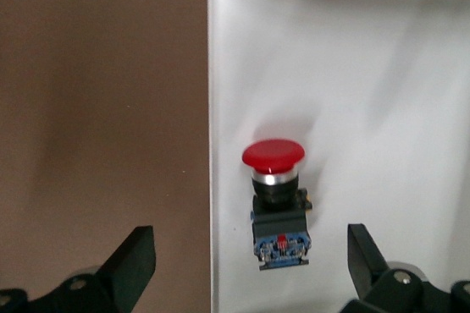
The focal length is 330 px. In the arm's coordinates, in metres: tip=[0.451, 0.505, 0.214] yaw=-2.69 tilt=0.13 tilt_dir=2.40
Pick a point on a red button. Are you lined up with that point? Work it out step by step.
Red button: pixel (277, 156)
Where the gripper would land: (251, 180)
Gap right in the picture ~ 0.017 m
Gap up in the picture ~ 0.019 m
Picture right, in the arm's axes = (cos(yaw), sin(yaw)) = (cos(-2.69), sin(-2.69)) = (-0.900, -0.436)
Picture up, in the arm's axes = (-sin(yaw), cos(yaw)) = (0.436, -0.900)
Move = gap right * picture right + gap up * picture up = 0.017 * (-0.900, -0.436) + 0.019 * (0.436, -0.900) = (-0.007, -0.025) m
New position = tip + move = (0.451, 0.505) + (-0.007, -0.025) = (0.444, 0.480) m
Distance to move = sqrt((-0.007)**2 + (-0.025)**2) = 0.026 m
Lined up (within 0.02 m)? 0.026 >= 0.02, so no
